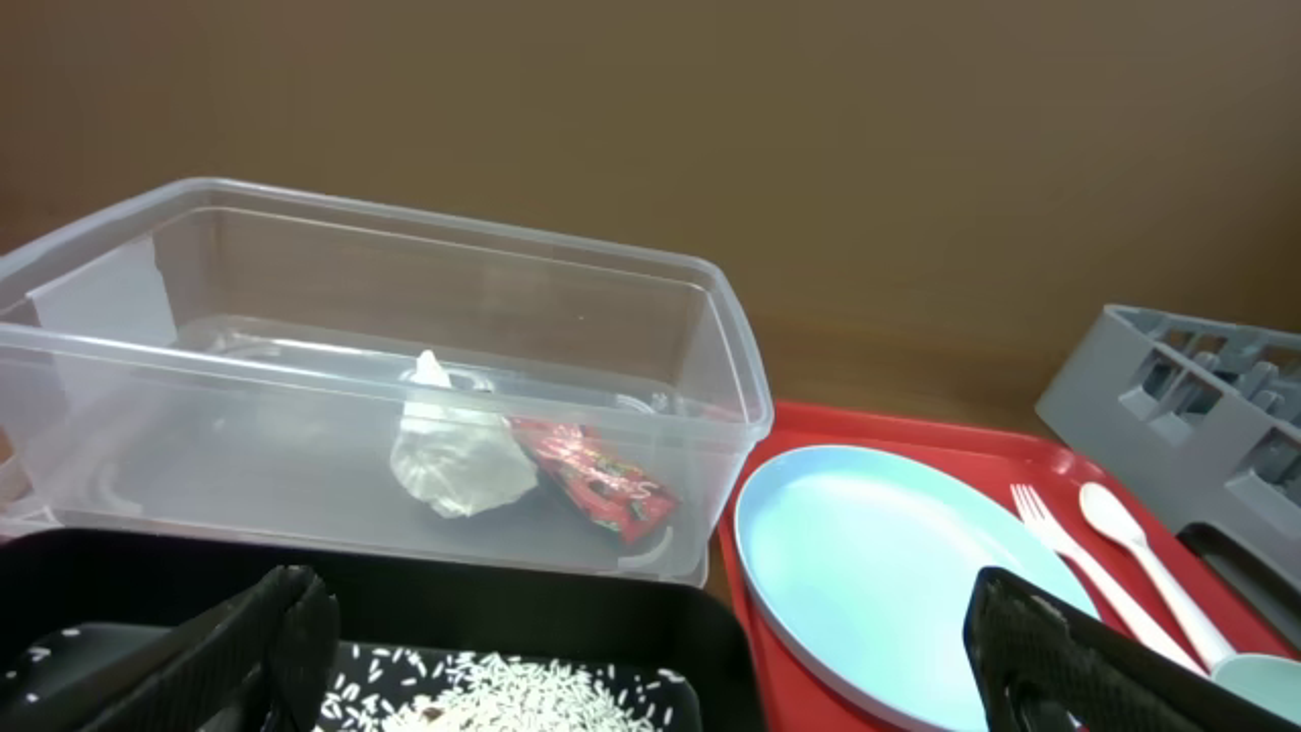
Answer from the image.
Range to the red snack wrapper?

11.0 inches.

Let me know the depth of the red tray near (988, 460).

18.5 inches.

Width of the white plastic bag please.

2.3 inches.

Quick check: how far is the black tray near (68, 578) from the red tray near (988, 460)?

20.0 inches.

